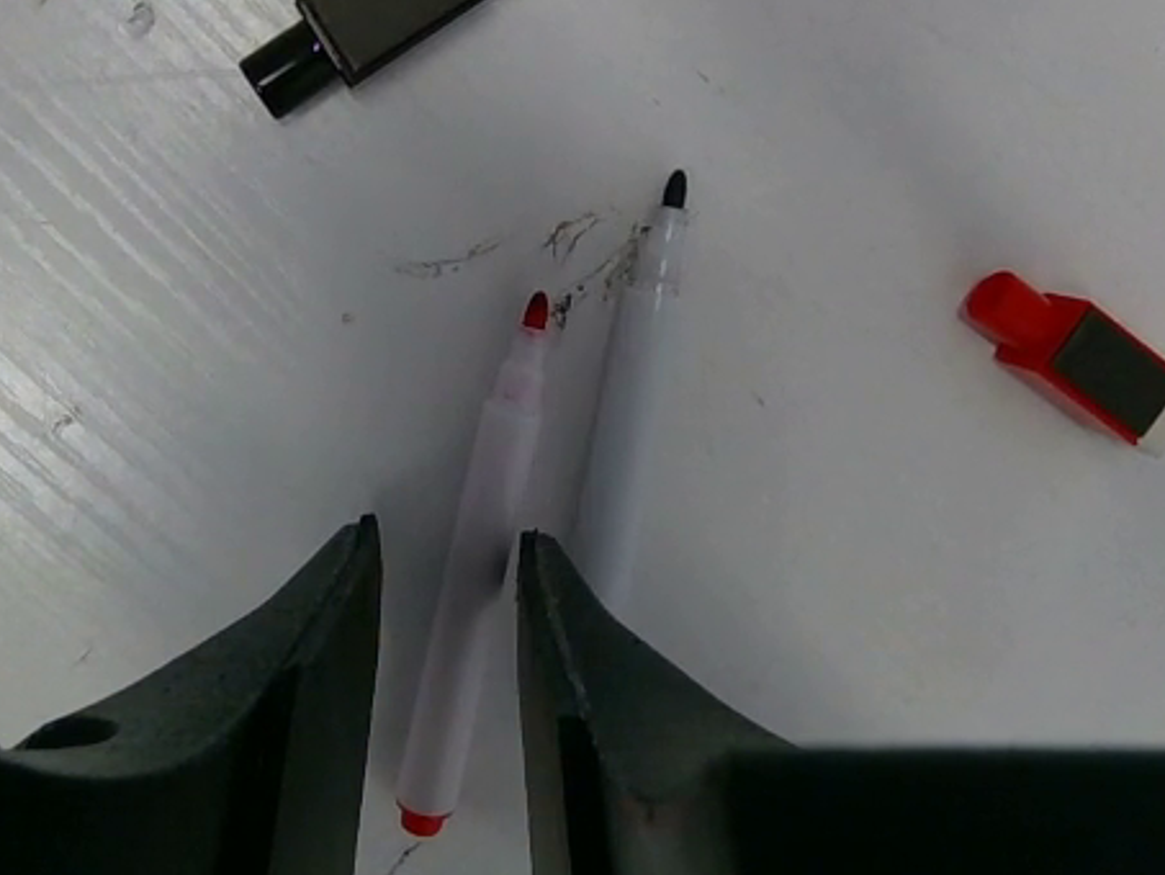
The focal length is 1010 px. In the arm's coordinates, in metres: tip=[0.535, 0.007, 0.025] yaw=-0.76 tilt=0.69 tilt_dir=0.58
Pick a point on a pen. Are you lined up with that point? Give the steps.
Pen: at (507, 436)
Going straight down, the gripper lands at: (445, 540)
Offset right in the picture ≈ 0.009 m
Offset up in the picture ≈ 0.017 m
Picture right, in the arm's axes = (cos(yaw), sin(yaw)) = (cos(-0.76), sin(-0.76)) = (0.725, -0.689)
Picture up, in the arm's axes = (-sin(yaw), cos(yaw)) = (0.689, 0.725)
Move = offset right * picture right + offset up * picture up = 0.009 * (0.725, -0.689) + 0.017 * (0.689, 0.725) = (0.018, 0.006) m
Goal = tip + move = (0.535, 0.007) + (0.018, 0.006) = (0.553, 0.013) m
Distance to move = sqrt(0.018^2 + 0.006^2) = 0.019 m
Lined up (within 0.02 m)? 0.019 < 0.02, so yes
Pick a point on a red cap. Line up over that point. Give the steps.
Red cap: at (423, 824)
Going straight down, the gripper lands at: (445, 540)
Offset right in the picture ≈ -0.004 m
Offset up in the picture ≈ -0.047 m
Picture right, in the arm's axes = (cos(yaw), sin(yaw)) = (cos(-0.76), sin(-0.76)) = (0.725, -0.689)
Picture up, in the arm's axes = (-sin(yaw), cos(yaw)) = (0.689, 0.725)
Move = offset right * picture right + offset up * picture up = -0.004 * (0.725, -0.689) + (-0.047) * (0.689, 0.725) = (-0.035, -0.031) m
Goal = tip + move = (0.535, 0.007) + (-0.035, -0.031) = (0.500, -0.024) m
Distance to move = sqrt((-0.035)^2 + (-0.031)^2) = 0.047 m
Lined up before moving (within 0.02 m)? 0.047 >= 0.02, so no
